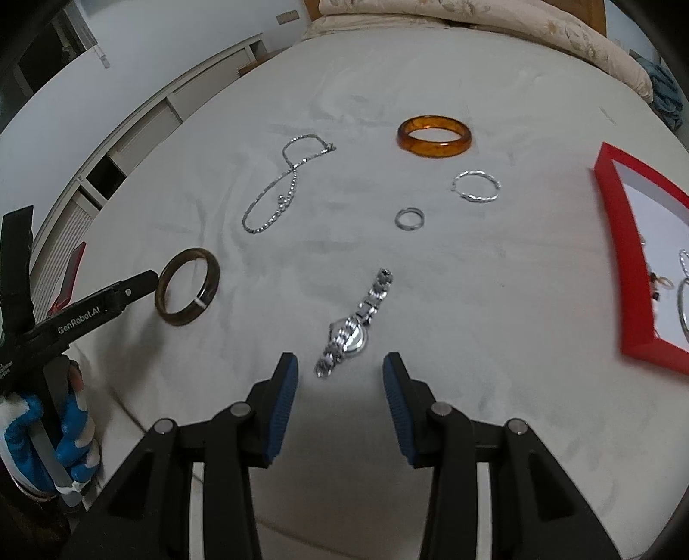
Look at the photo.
Work out how far the silver watch at (355, 338) is from the spot at pixel (349, 394). Use inches. Just the number. 1.3
What's the distance to the silver watch at (355, 338) from the camera position, in inches? Just the number. 5.9
Say the depth of the spot at pixel (400, 292). Use inches. Just the number. 6.2
Is the spot at pixel (349, 394) more remote from the camera than the spot at pixel (514, 163)? Nope
How far off is the spot at pixel (293, 349) from whoever took this picture, in inches? Just the number. 6.2
camera to the spot at pixel (365, 499) distance pls
Use inches. Just the number. 4.2
